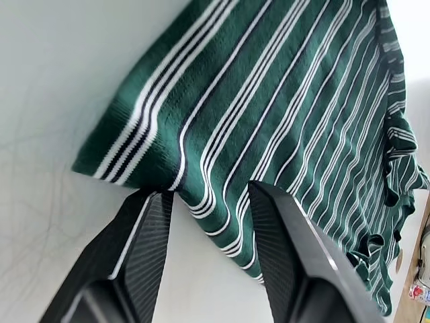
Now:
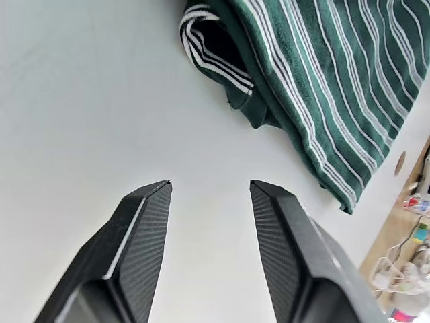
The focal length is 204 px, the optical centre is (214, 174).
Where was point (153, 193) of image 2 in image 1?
on the gripper
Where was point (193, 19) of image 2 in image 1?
moved
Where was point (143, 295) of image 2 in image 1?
on the gripper
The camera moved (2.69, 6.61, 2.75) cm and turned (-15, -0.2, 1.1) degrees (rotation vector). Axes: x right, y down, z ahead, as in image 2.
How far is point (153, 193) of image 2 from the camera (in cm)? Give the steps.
In image 1: it moves with the camera, so can't triangulate
Depth by eye ~ 7.7 cm
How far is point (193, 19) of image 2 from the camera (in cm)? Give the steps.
In image 1: it moved, so can't triangulate
Depth by eye ~ 10.3 cm
